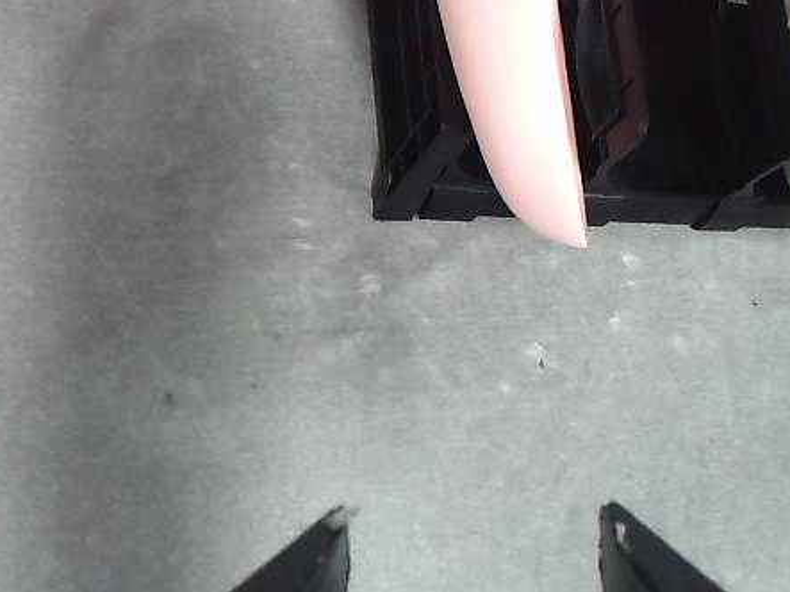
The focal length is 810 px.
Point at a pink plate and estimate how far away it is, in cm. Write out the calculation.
Pixel: (509, 70)
Edge pixels: (458, 84), (566, 68)
Apparent size = sqrt((566 - 458)^2 + (84 - 68)^2) = 109 px
True size ≈ 3.0 cm
Depth = focal length * true size / apparent size = 810 * 3.0 / 109 = 22.3 cm
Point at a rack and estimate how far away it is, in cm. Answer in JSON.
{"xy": [678, 107], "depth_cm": 38.2}
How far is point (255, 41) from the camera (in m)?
0.324
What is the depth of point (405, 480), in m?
0.309
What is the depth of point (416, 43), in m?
0.298
